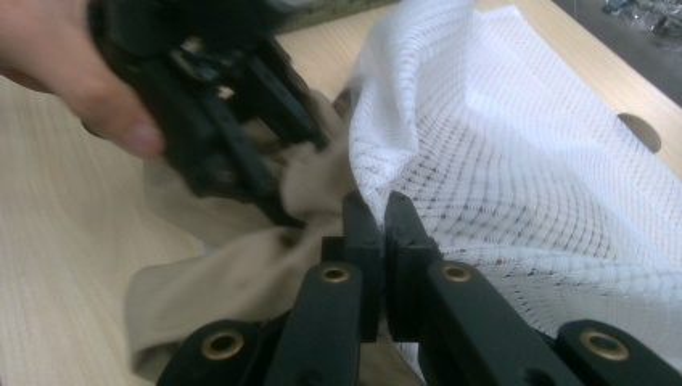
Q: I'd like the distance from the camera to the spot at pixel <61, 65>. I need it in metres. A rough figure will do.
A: 0.11
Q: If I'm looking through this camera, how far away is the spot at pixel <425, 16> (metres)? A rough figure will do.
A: 0.17
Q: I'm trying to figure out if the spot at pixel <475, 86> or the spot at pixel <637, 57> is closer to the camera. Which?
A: spot at pixel <475, 86>
